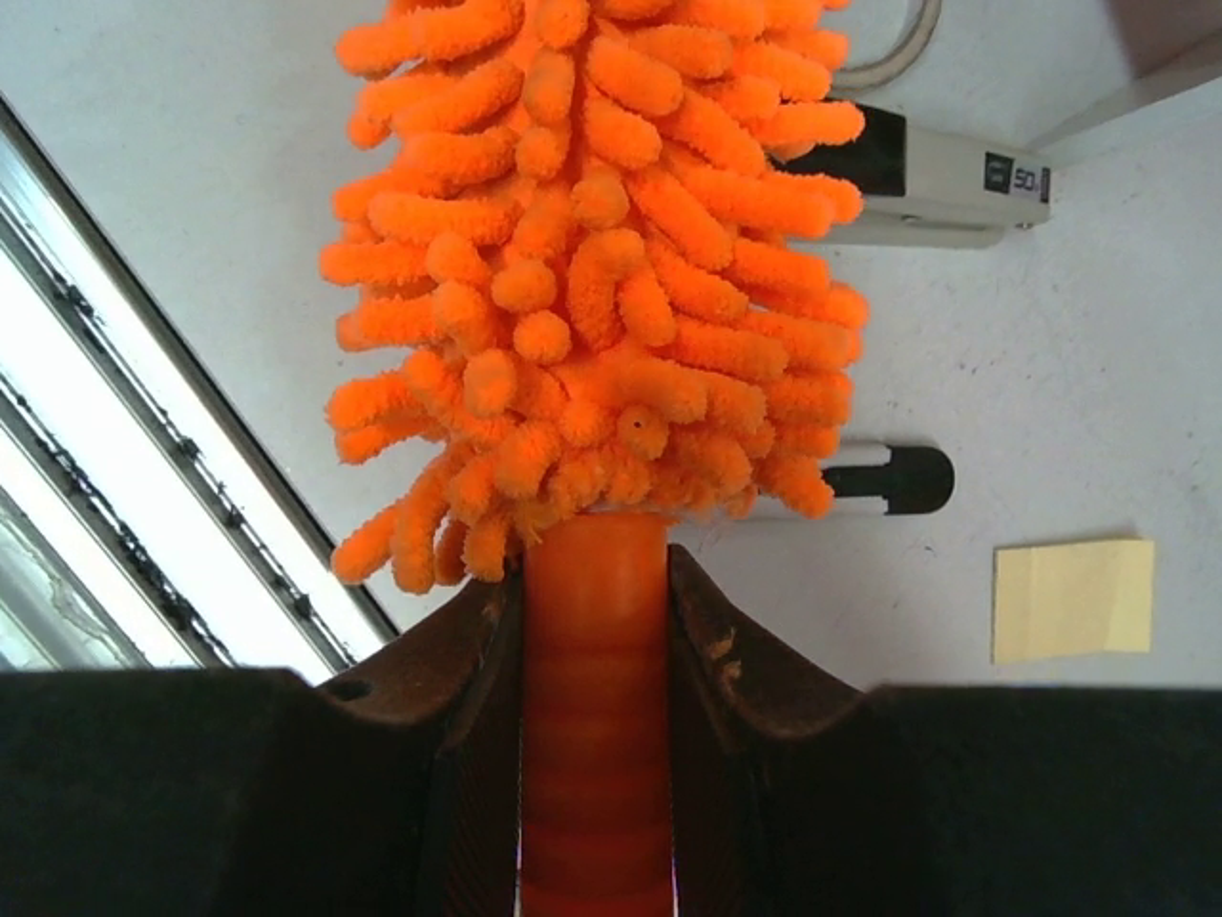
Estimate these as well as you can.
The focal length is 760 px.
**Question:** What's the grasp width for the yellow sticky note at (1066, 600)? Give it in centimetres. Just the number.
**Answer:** 5.0

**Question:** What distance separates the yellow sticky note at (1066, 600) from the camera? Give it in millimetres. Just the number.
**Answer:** 328

